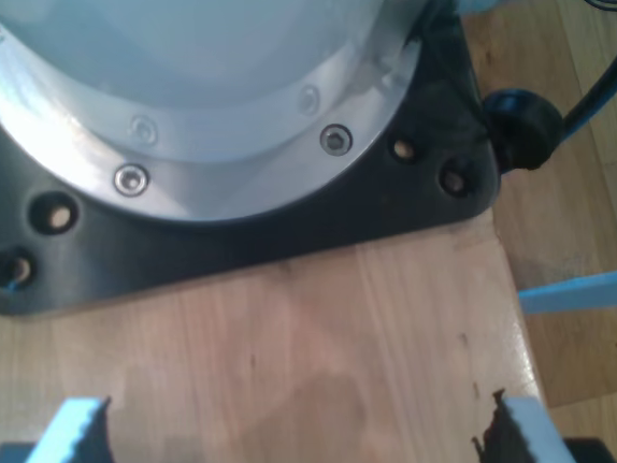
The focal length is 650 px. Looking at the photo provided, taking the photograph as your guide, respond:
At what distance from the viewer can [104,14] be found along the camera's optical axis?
0.076 metres

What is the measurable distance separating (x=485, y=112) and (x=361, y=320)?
0.069 m

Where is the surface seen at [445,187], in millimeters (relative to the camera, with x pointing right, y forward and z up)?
(39, 188, 13)

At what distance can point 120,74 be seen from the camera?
3.66 inches

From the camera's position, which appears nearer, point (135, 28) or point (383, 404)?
point (135, 28)

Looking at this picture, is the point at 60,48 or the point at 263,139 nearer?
the point at 60,48

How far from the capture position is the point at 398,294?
18.6cm

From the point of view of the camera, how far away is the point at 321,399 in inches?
7.10

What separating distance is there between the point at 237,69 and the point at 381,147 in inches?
3.33

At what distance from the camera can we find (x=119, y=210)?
164 mm

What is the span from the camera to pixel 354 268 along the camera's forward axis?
0.611ft

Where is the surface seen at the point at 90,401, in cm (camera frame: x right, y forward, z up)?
(-4.1, 12.3, -3.2)

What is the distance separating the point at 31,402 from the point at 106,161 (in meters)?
0.067

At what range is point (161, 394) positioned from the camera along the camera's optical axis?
0.579 ft

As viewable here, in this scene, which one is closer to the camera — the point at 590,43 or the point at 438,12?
the point at 438,12

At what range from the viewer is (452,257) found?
7.45 inches
